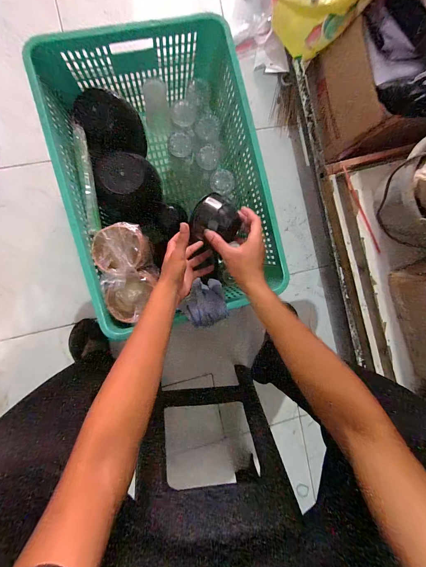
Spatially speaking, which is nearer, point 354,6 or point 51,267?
point 354,6

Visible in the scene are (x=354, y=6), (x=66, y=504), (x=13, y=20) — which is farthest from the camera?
(x=13, y=20)

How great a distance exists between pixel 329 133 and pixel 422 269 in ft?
1.584

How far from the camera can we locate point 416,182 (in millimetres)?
486

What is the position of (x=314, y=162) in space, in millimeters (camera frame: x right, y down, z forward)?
(289, -349, 701)

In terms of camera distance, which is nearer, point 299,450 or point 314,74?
point 314,74

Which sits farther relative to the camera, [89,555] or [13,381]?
[13,381]

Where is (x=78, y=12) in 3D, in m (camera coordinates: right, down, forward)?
(-0.408, -0.827, 0.699)

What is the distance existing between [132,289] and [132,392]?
301 mm

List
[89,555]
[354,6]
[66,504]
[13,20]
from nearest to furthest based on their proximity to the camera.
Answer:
[89,555] → [66,504] → [354,6] → [13,20]

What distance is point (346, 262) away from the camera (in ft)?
2.345

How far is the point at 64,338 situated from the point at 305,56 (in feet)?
3.501

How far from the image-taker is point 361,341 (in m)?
0.769

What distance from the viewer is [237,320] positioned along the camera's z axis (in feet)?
2.986

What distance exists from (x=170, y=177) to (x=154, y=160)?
70 mm

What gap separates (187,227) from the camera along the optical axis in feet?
1.475

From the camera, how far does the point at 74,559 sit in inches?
8.90

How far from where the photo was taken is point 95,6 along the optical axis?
70.0cm

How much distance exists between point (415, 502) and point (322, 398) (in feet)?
0.401

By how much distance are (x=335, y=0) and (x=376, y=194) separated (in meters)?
0.447

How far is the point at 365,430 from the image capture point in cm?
31.4

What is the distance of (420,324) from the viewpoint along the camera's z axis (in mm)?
643

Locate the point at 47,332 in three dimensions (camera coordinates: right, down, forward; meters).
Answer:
(-0.512, 0.145, 0.809)
